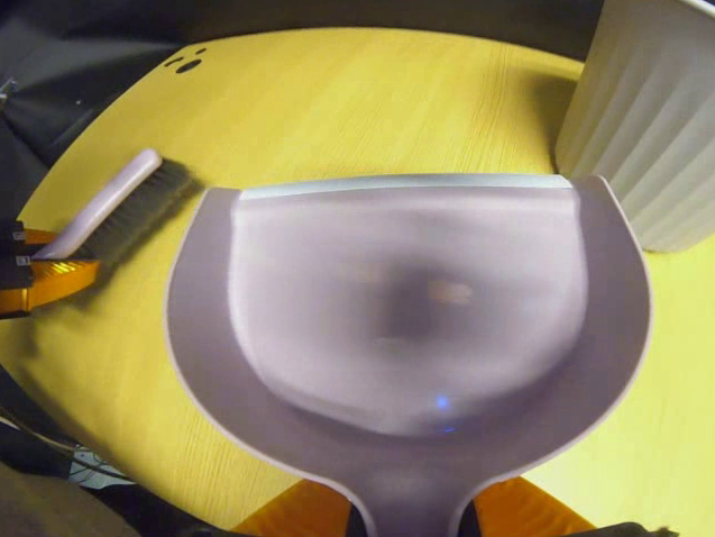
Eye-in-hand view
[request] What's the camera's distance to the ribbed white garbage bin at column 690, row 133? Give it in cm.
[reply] 11.7 centimetres.
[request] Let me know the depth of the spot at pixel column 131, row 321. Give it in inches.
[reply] 10.5 inches.
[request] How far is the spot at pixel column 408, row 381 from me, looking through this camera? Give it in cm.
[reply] 15.2 centimetres.
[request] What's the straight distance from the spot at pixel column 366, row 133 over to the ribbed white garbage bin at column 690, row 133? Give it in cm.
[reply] 27.3 centimetres.
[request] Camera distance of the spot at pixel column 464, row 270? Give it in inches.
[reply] 6.4 inches.
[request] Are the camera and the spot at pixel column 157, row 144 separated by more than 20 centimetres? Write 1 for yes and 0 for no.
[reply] 1
